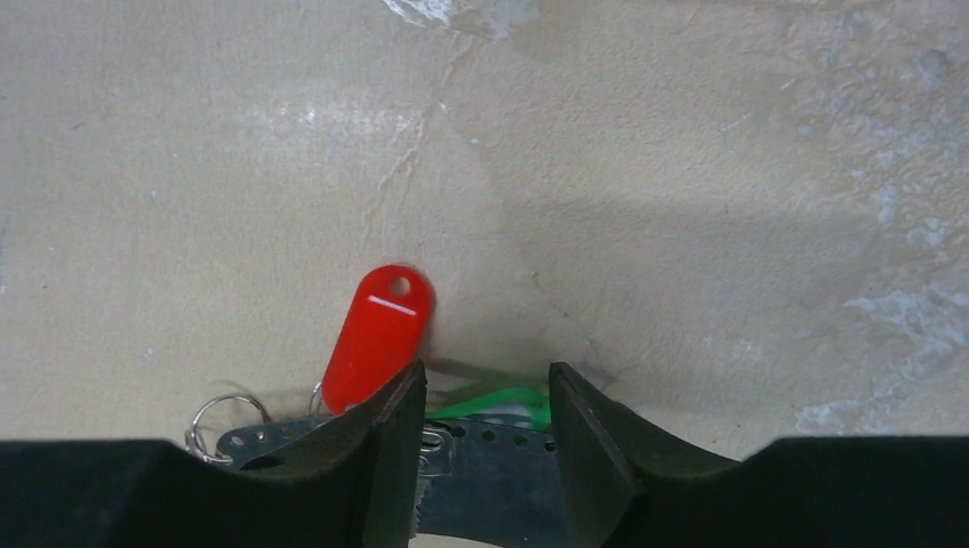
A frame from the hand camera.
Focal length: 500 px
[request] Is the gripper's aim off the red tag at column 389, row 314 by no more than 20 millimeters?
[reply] no
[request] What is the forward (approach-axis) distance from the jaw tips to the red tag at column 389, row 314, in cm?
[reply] 1.2
